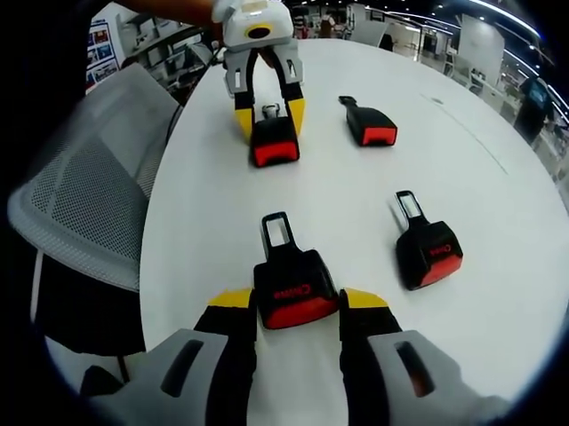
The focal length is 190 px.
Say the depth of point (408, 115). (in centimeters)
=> 26.1 cm
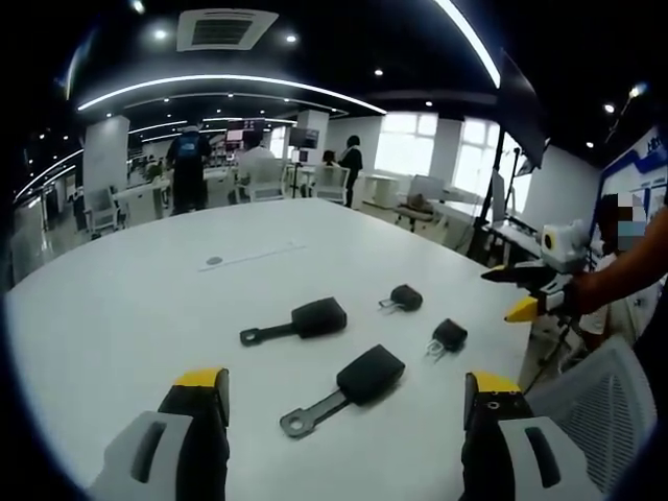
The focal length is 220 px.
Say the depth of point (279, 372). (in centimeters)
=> 23.7 cm
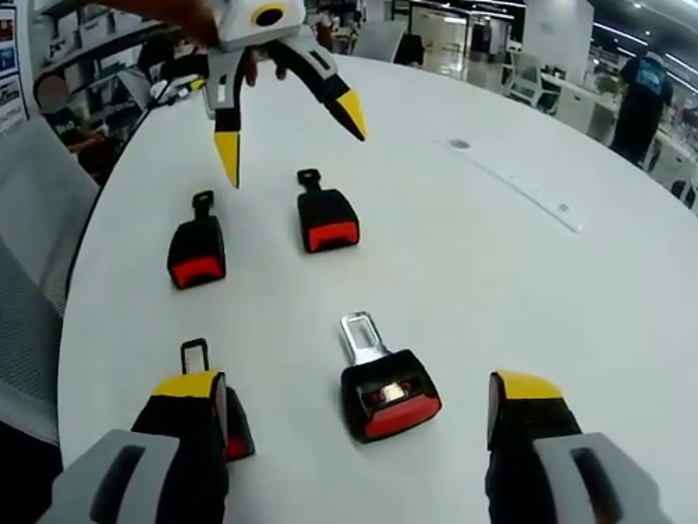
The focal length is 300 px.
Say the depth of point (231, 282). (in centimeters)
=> 24.1 cm
